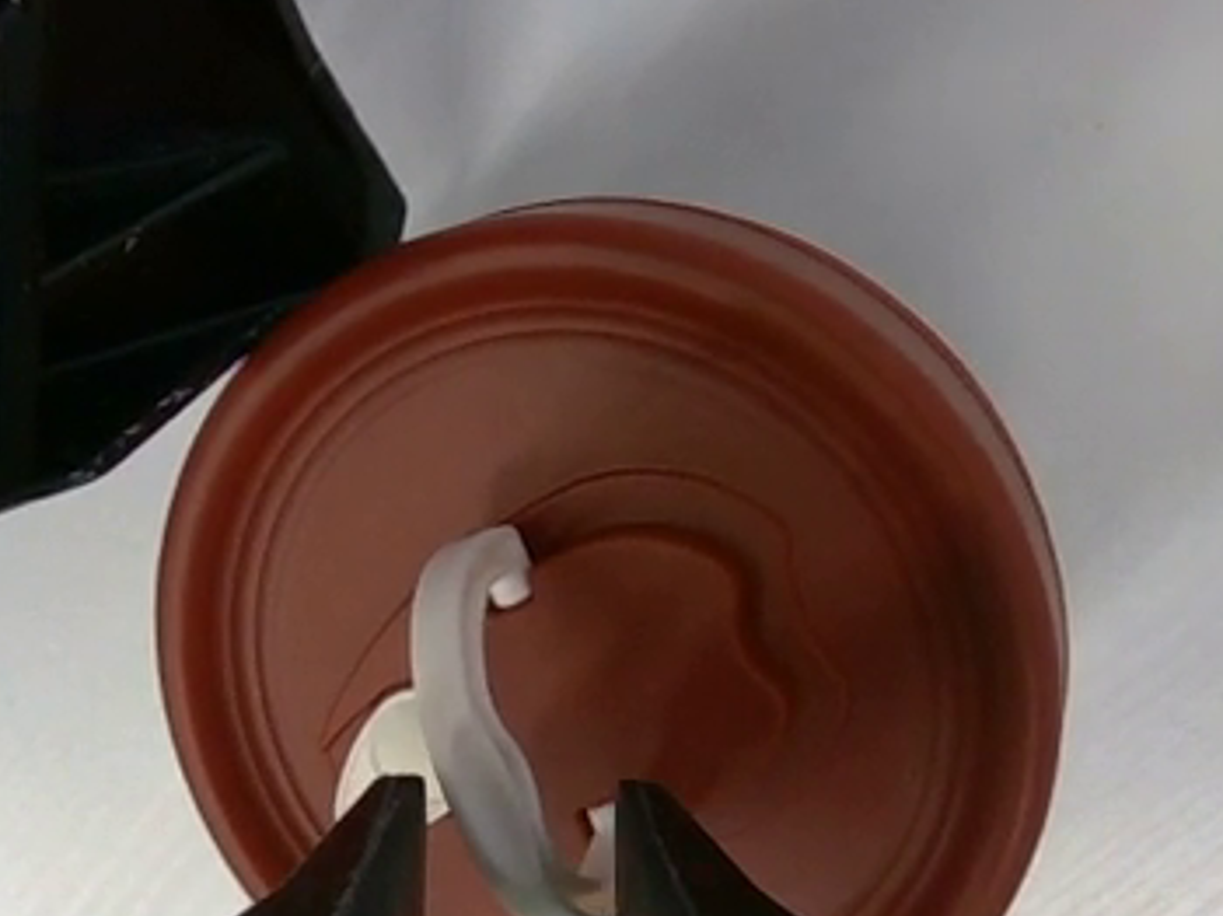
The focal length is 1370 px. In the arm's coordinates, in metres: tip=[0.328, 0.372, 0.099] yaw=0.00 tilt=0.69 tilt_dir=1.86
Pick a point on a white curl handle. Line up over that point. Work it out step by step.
White curl handle: pixel (452, 690)
Where the gripper would land: (515, 805)
Error right in the image ≈ -0.007 m
Error up in the image ≈ 0.013 m
Image right, in the arm's axes = (cos(yaw), sin(yaw)) = (cos(0.00), sin(0.00)) = (1.000, 0.000)
Image up, in the arm's axes = (-sin(yaw), cos(yaw)) = (0.000, 1.000)
Move = error right × image right + error up × image up = -0.007 × (1.000, 0.000) + 0.013 × (0.000, 1.000) = (-0.007, 0.013) m
New position = tip + move = (0.328, 0.372) + (-0.007, 0.013) = (0.321, 0.385) m
Distance to move = √((-0.007)² + 0.013²) = 0.015 m
Lined up before the move (within 0.02 m)? 0.015 < 0.02, so yes
